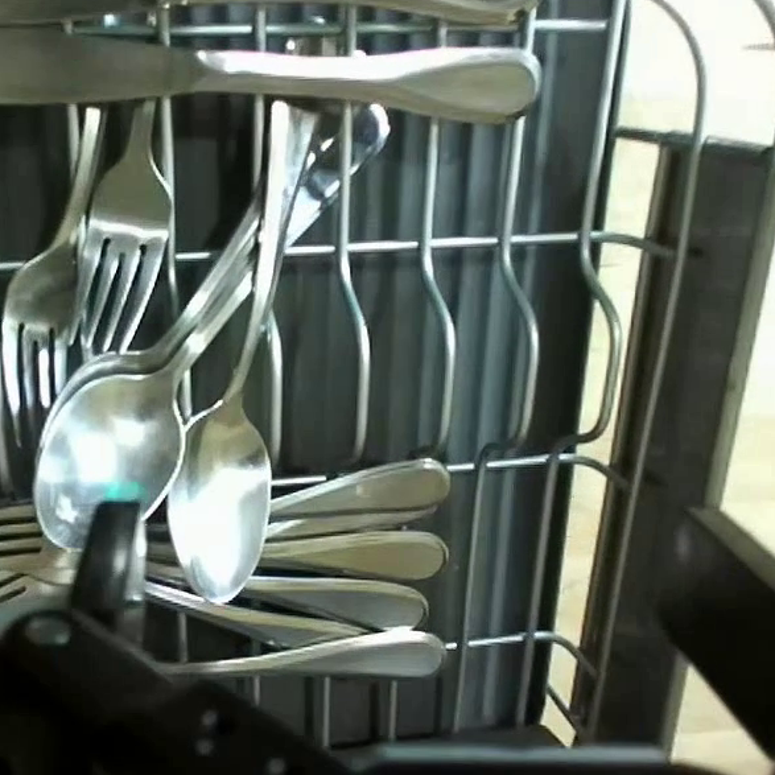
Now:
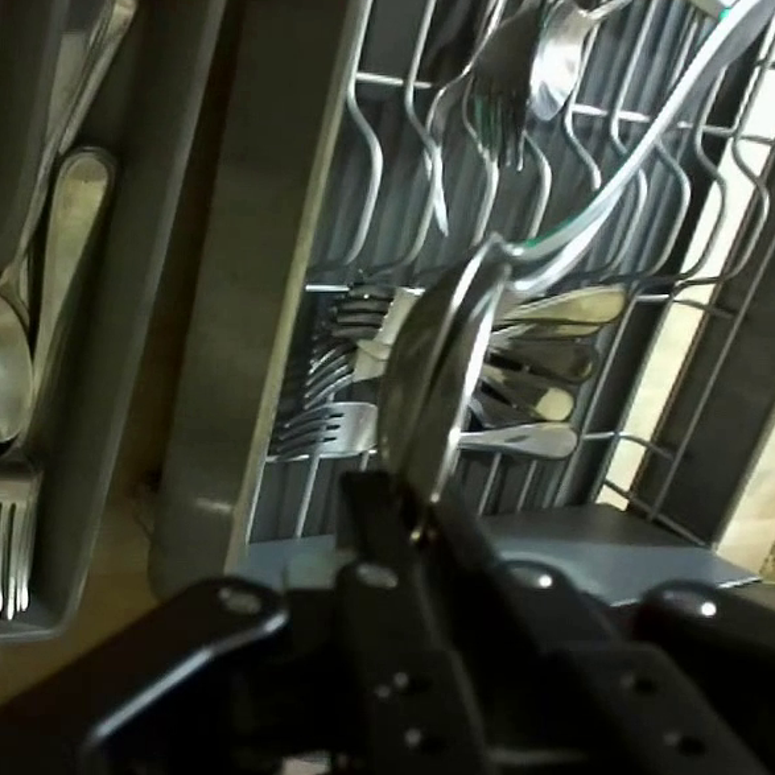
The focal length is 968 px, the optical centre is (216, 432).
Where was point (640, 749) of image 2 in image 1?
on the gripper
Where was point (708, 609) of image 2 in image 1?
on the gripper
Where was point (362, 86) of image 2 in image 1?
out of view
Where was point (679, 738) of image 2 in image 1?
on the gripper
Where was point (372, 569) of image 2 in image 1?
on the gripper
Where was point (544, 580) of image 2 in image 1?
on the gripper
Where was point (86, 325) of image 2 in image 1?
out of view
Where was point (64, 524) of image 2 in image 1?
out of view
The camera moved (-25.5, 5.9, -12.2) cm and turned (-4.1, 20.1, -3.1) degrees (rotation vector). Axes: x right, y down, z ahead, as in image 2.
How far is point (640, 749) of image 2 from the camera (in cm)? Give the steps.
Match in image 1: it moves with the camera, so can't triangulate
Estimated depth: about 8.8 cm
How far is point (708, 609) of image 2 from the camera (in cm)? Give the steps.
Match in image 1: it moves with the camera, so can't triangulate
Estimated depth: about 11.9 cm
